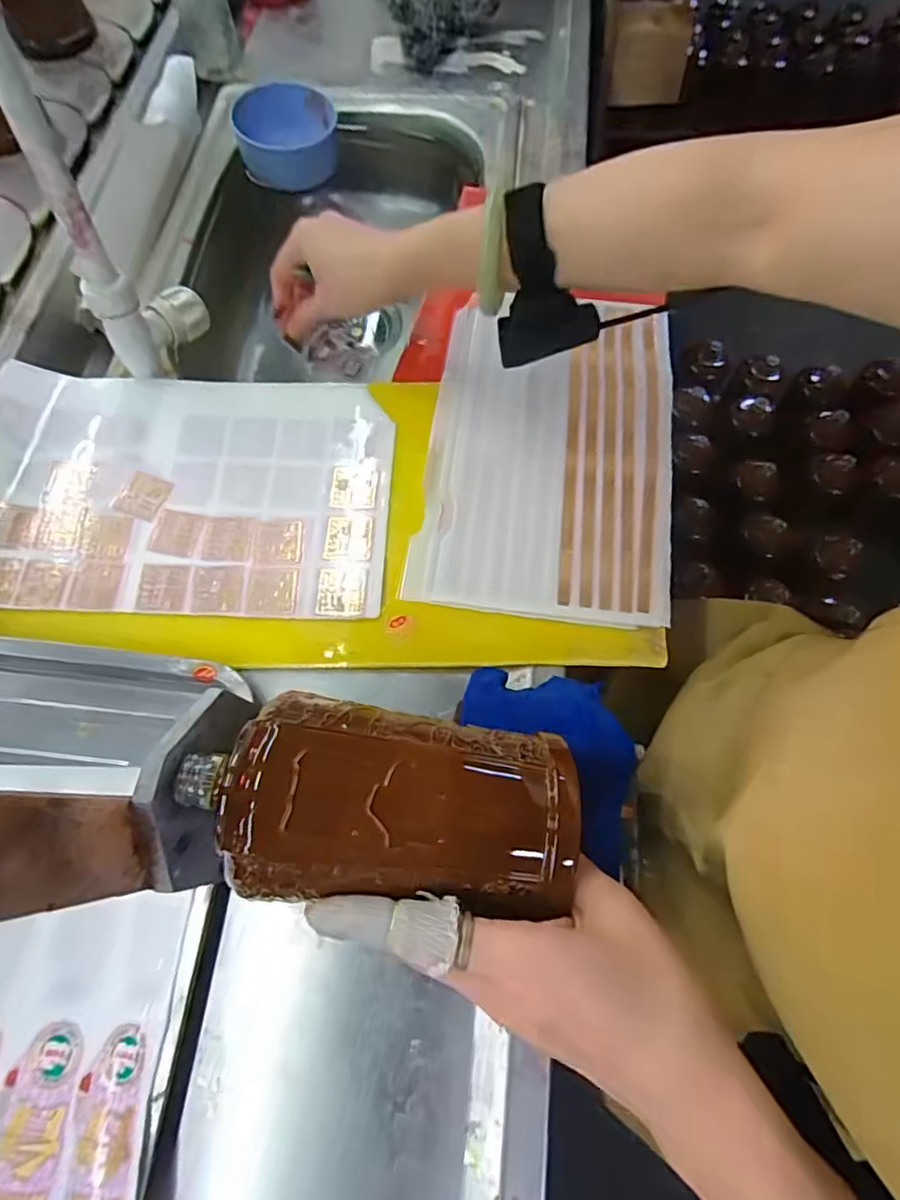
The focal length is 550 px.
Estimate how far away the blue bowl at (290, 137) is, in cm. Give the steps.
Endpoints: (284, 81), (284, 192)
True size ≈ 12.2 cm
Apparent size = 192 - 81 = 111 px
Depth = focal length × true size / apparent size = 550 × 12.2 / 111 = 60.5 cm
